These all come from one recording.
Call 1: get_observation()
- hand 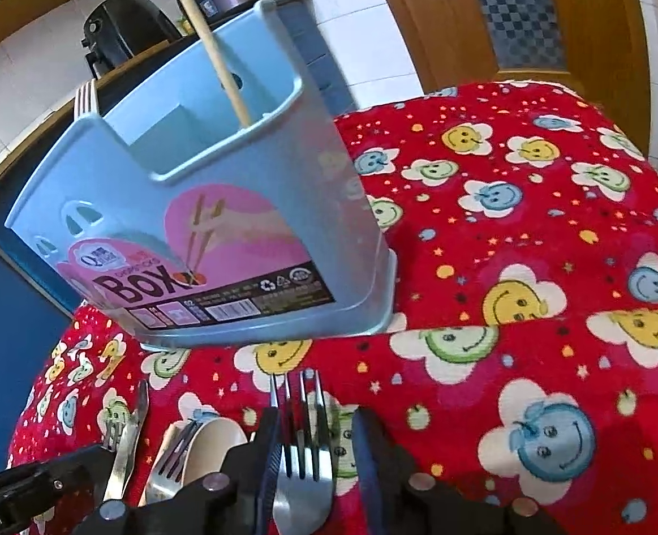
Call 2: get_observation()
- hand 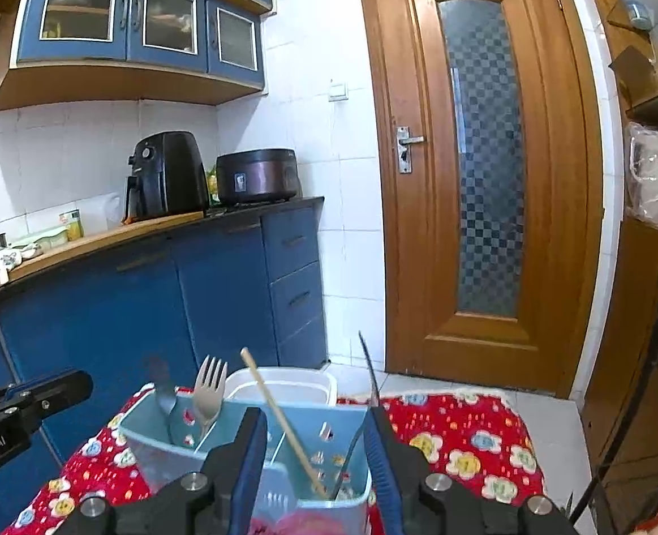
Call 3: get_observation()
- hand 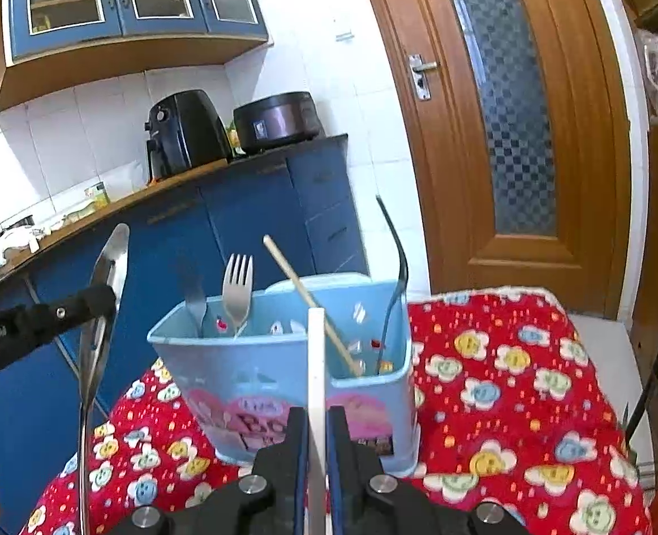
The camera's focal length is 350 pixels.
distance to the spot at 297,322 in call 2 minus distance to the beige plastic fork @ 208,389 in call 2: 1130 mm
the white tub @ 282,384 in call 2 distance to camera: 385 mm
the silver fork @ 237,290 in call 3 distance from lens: 268 mm
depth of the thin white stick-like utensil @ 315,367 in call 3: 127 mm
